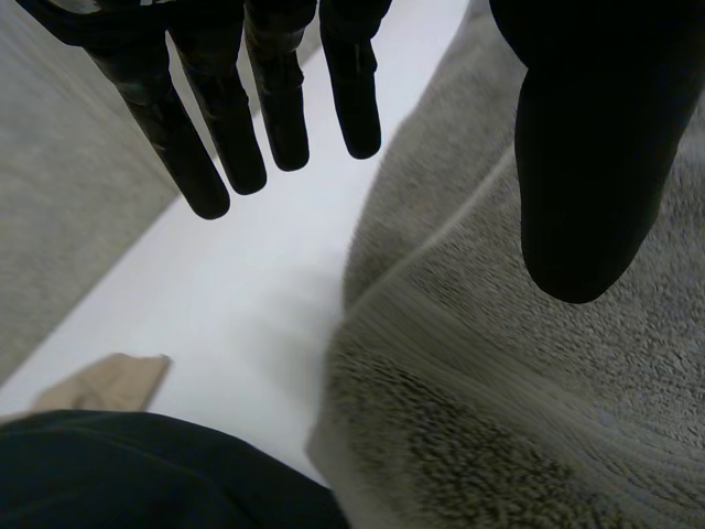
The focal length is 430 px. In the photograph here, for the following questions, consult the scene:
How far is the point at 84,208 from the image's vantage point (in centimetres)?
50.5

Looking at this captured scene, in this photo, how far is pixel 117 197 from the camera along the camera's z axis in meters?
0.53

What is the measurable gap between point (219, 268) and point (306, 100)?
10.74 inches

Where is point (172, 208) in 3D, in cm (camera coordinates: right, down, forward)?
(-23.3, -7.6, 55.4)

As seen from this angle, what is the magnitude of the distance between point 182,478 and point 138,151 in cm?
46.6

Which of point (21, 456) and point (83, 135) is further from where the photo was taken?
point (83, 135)

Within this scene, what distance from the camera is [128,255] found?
1.755 ft

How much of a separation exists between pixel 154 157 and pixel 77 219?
119 mm

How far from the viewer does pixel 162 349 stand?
33.8 cm

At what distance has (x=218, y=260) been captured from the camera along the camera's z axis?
38.7 centimetres

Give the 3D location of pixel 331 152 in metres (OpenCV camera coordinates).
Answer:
(-0.021, -0.109, 0.407)

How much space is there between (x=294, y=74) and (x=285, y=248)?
216 mm

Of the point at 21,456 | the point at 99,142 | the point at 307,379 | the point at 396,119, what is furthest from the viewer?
the point at 99,142

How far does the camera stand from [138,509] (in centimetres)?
16.3

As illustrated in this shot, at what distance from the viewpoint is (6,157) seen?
448 mm

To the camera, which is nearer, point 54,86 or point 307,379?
point 307,379

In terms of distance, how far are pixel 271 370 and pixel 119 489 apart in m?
0.10

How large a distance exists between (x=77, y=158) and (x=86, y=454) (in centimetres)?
42.5

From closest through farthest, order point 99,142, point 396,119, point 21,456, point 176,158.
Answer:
point 176,158 → point 21,456 → point 396,119 → point 99,142

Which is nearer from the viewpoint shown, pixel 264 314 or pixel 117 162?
pixel 264 314

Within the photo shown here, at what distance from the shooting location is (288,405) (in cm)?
23.4

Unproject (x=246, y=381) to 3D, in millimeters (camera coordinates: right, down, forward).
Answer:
(-65, 69, 263)

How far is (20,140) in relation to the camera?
0.45 metres
